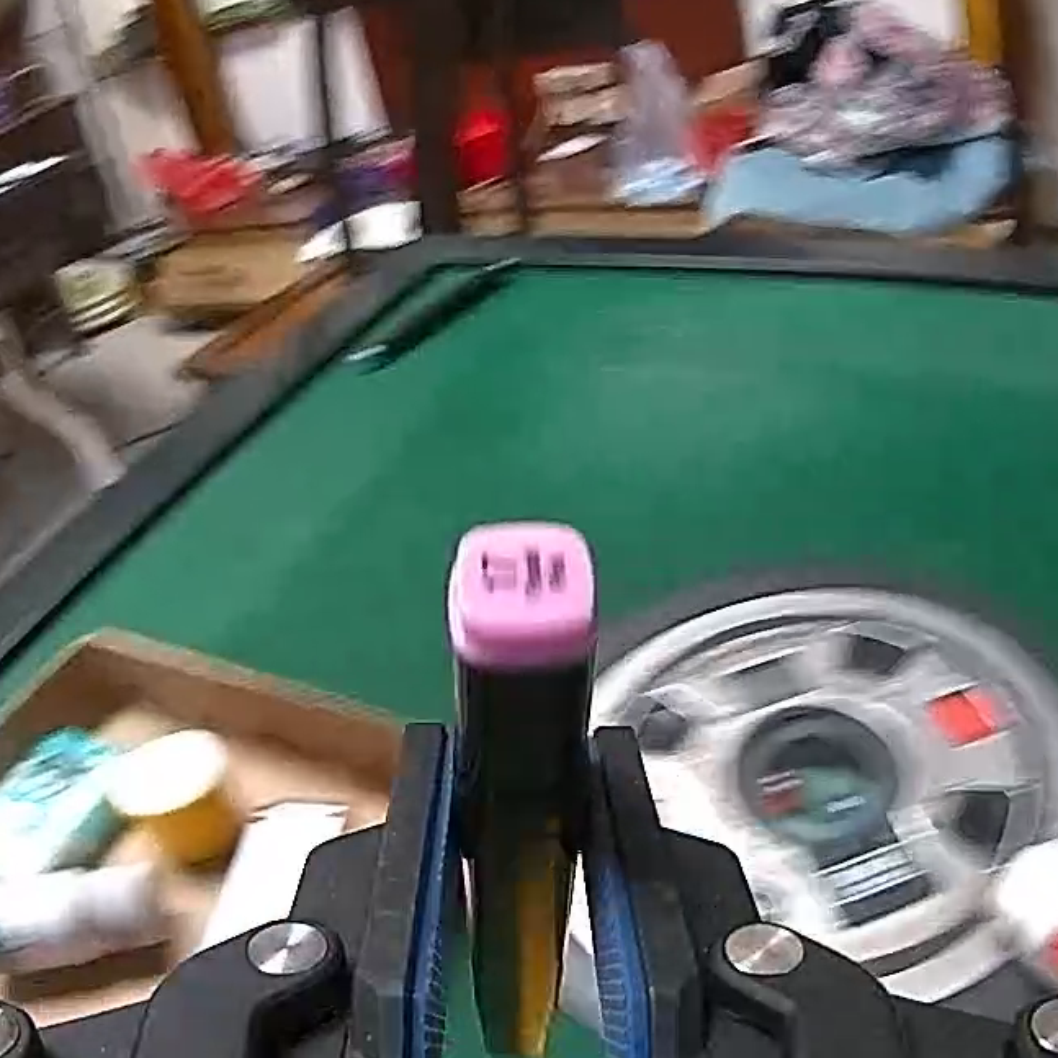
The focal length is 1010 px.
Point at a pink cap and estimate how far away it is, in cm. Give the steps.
Position in the image: (524, 578)
Edges: (448, 596), (594, 596)
Span in the image = 594 - 448 = 146 px
True span: about 1.2 cm
Depth = focal length * true span / span in the image = 1010 * 1.2 / 146 = 8.3 cm
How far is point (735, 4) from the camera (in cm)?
202.6
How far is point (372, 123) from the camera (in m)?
2.676
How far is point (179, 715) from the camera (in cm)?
42.0
